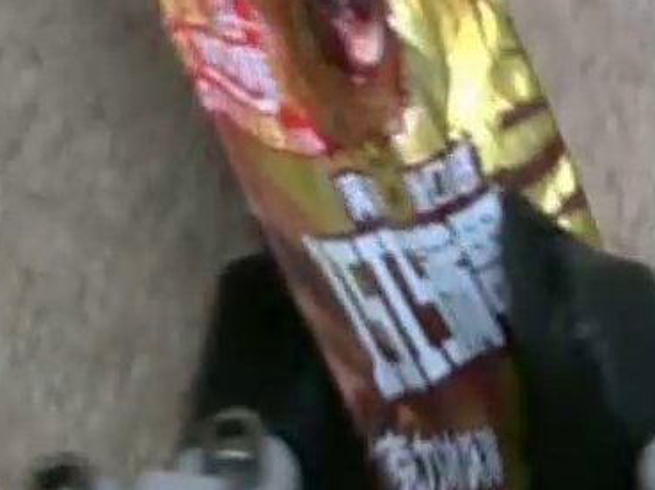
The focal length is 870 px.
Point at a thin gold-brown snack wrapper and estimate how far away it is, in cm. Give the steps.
Location: (354, 55)
Edge pixels: (243, 187), (538, 84)
Size in pixels = √((538 − 243)² + (187 − 84)²) = 312 px
Real size ≈ 4.1 cm
Distance = focal length × real size / size in pixels = 870 × 4.1 / 312 = 11.4 cm
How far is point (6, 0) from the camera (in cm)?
13.0
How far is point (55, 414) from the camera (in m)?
0.110
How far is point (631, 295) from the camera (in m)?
0.096
